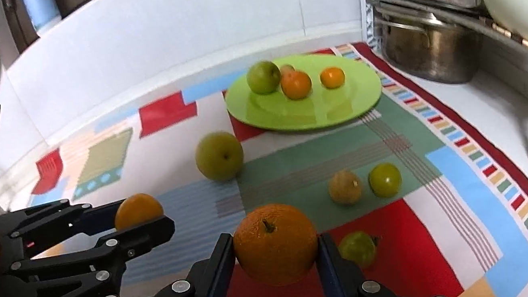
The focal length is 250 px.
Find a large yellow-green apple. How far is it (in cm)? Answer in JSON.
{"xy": [219, 155], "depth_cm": 22.3}
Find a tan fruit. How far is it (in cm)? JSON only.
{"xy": [345, 187], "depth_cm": 19.1}
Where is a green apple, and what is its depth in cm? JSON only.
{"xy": [263, 77], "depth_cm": 32.7}
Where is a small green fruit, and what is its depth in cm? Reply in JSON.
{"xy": [357, 249], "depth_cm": 15.2}
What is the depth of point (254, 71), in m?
0.33
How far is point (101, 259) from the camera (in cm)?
9.3
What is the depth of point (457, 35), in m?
0.25
